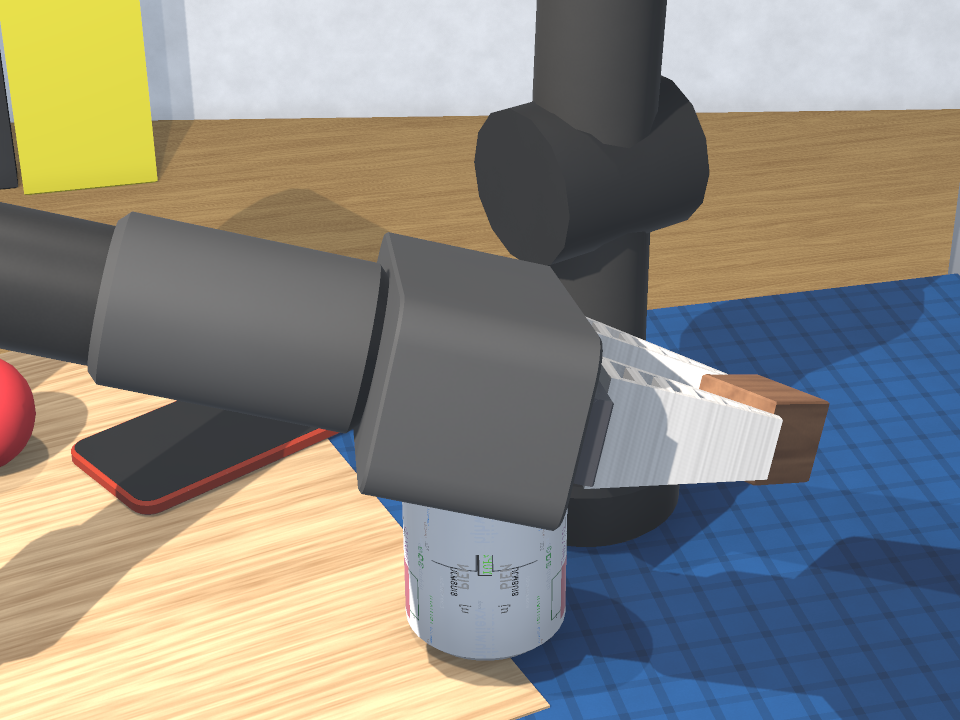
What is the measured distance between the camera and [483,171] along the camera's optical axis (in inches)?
34.57

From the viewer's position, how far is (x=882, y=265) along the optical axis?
2.889 meters

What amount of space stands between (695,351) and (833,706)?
31.0cm

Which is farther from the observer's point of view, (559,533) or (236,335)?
(559,533)

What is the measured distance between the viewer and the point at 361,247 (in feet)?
9.690

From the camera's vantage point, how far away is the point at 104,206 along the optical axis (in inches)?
121.55

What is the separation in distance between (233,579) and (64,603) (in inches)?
3.10

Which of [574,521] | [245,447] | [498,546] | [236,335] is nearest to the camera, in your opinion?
[236,335]

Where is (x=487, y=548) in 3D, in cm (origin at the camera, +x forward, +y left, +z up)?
(81.4, -0.3, -8.0)

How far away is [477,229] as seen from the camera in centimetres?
300.5

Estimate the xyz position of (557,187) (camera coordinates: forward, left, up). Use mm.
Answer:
(831, -34, 75)

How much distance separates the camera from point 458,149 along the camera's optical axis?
327.5 cm

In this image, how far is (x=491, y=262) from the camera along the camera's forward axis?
0.574 m

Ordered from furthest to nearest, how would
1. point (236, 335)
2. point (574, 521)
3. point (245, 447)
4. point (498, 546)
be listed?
point (245, 447) → point (574, 521) → point (498, 546) → point (236, 335)

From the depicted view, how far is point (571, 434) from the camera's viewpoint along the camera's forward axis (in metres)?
0.486

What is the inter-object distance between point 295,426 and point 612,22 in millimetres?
309

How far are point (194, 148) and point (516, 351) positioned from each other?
2.872 m

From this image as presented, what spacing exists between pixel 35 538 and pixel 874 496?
0.418m

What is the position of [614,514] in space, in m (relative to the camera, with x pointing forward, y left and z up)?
(0.916, -0.064, -0.074)

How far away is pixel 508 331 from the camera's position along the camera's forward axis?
483mm

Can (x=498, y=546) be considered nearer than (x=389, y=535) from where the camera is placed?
Yes

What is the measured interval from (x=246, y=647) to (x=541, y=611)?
13.5cm
